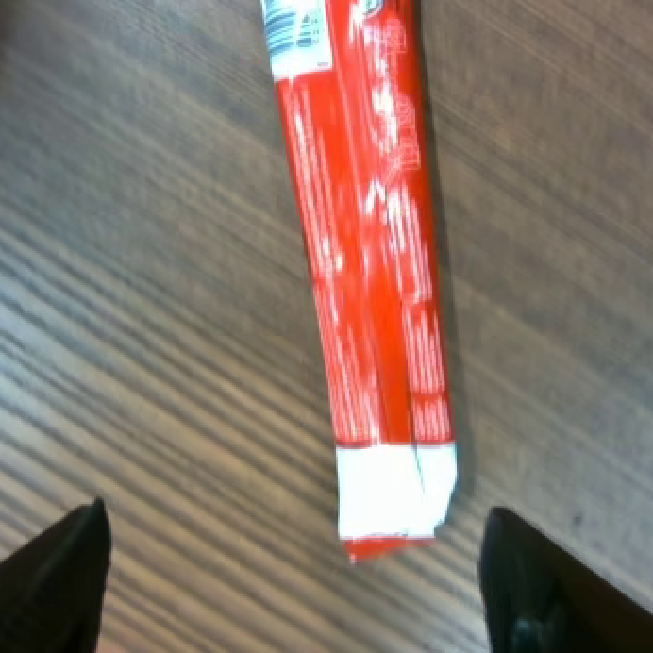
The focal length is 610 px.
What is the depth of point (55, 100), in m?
0.144
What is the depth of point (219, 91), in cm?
13.9
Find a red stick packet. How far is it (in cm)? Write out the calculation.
Pixel: (340, 19)
Opposite edges: (309, 266), (432, 248)
Apparent size = √((432 − 309)² + (266 − 248)²) = 124 px
True size ≈ 2.7 cm
Distance from the camera = focal length × true size ÷ apparent size = 610 × 2.7 ÷ 124 = 13.3 cm
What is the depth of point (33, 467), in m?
0.167
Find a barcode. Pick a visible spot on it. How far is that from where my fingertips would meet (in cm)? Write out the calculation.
Where the fingertips would meet: pixel (292, 536), depth ≈ 9.5 cm
Barcode: pixel (306, 4), depth ≈ 12.7 cm
Forward = object depth − fingertip depth = 12.7 − 9.5 = 3.2 cm
Right of the fingertips ≈ 0.3 cm
Down from the fingertips ≈ -9.9 cm
Straight-line distance = √(forward² + right² + down²) = √(3.2² + 0.3² + (-9.9)²) = 10.4 cm
